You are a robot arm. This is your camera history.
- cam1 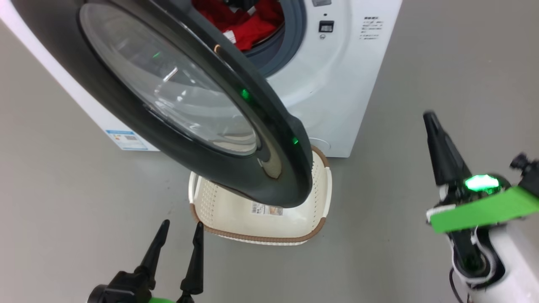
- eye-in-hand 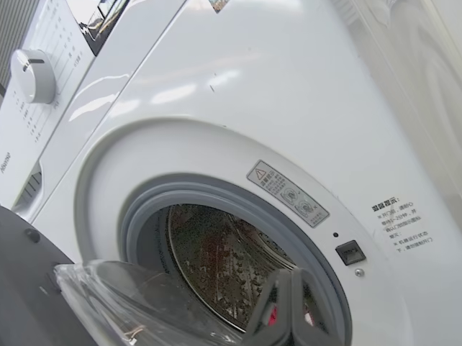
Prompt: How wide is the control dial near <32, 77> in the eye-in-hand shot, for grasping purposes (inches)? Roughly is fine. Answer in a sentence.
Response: It measures about 2 inches.

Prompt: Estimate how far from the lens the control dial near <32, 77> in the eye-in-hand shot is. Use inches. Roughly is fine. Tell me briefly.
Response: Maybe 14 inches.

